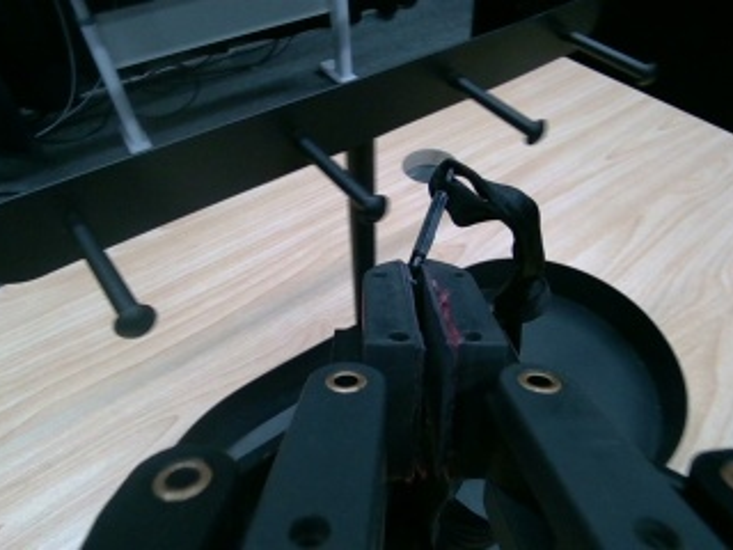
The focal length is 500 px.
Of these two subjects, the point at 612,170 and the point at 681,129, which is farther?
the point at 681,129

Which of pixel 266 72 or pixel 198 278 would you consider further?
pixel 266 72

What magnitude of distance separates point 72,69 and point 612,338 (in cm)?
188.7

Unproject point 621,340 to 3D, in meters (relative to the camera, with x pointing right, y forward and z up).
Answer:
(0.161, 0.314, -0.041)

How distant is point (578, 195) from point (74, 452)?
400 mm

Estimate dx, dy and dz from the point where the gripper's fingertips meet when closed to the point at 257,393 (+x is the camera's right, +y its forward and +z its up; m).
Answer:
(-0.070, 0.163, -0.058)

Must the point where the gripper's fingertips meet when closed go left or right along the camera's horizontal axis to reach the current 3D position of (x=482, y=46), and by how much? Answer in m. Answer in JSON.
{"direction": "right", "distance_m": 0.033}

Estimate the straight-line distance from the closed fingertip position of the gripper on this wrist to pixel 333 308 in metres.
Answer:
0.232

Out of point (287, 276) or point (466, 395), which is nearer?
point (466, 395)

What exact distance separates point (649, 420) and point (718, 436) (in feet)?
0.120

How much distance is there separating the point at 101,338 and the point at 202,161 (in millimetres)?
247

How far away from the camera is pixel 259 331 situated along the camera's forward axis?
33.2cm

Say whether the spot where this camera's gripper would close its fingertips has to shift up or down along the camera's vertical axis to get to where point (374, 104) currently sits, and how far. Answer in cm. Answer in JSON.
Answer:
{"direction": "up", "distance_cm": 6.4}

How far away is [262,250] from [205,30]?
1.360 meters

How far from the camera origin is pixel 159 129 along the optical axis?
1.646 metres

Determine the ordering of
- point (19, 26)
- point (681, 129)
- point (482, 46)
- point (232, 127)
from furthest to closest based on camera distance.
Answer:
point (19, 26)
point (681, 129)
point (482, 46)
point (232, 127)

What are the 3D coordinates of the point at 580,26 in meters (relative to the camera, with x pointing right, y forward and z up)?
(0.091, 0.211, 0.106)

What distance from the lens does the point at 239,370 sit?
1.026ft

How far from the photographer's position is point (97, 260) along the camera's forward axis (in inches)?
4.54

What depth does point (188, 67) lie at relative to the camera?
191.7 cm

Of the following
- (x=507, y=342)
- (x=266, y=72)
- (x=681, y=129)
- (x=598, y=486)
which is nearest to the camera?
(x=598, y=486)

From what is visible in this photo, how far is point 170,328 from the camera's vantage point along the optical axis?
33.5cm

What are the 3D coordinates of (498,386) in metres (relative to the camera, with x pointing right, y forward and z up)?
(0.019, 0.073, -0.016)

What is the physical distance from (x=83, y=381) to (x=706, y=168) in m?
0.511

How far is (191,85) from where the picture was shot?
5.986ft

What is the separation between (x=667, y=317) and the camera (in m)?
0.328

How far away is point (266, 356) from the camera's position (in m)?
0.319
